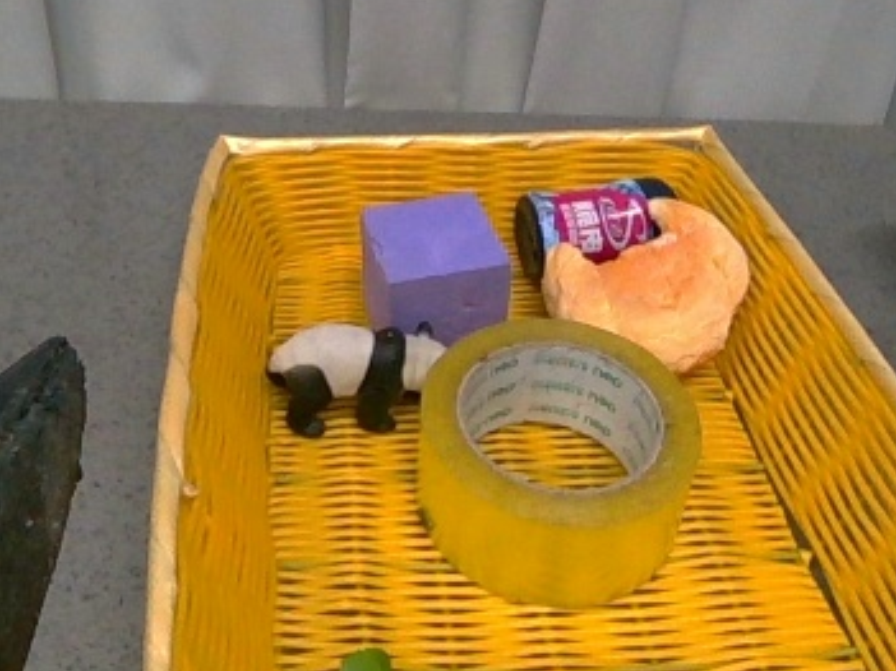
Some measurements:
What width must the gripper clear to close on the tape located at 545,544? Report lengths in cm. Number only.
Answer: 10
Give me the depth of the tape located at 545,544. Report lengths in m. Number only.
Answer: 0.36
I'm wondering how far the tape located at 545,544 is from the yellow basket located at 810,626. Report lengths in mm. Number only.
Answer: 109
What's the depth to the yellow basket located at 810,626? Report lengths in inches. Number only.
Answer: 15
